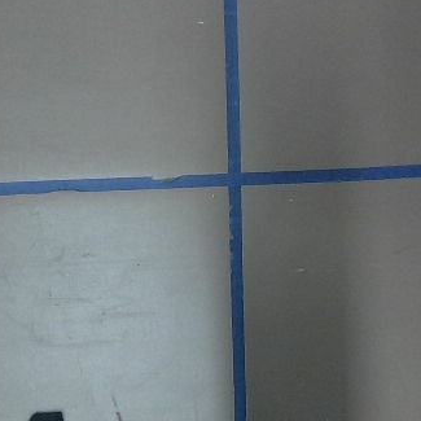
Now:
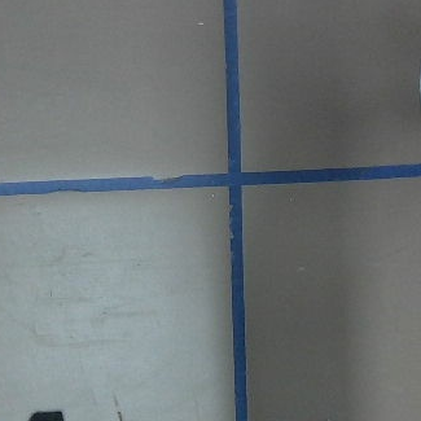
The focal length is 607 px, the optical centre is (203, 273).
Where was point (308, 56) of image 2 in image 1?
[309, 56]
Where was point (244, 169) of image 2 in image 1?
[244, 169]
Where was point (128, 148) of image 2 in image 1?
[128, 148]
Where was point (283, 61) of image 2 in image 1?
[283, 61]
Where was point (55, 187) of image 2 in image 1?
[54, 187]
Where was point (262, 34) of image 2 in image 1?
[262, 34]
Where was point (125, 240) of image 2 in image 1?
[124, 240]
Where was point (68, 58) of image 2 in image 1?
[67, 58]
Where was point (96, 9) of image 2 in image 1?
[95, 8]
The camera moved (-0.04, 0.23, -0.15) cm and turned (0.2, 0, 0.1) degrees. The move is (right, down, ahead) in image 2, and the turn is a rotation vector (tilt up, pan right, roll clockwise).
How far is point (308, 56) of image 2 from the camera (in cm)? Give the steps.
In image 1: (309, 56)
Lens distortion: small
Without the rotation = (309, 56) rotated by (-0.2, 0, -0.1) degrees = (308, 58)
Parallax in y = 58 − 56 = 2 px, too small to triangulate
Depth ≈ 45.0 cm
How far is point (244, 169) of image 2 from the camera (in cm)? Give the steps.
In image 1: (244, 169)
Lens distortion: small
Without the rotation = (244, 169) rotated by (-0.2, 0, -0.1) degrees = (244, 171)
Parallax in y = 171 − 169 = 2 px, too small to triangulate
Depth ≈ 46.6 cm
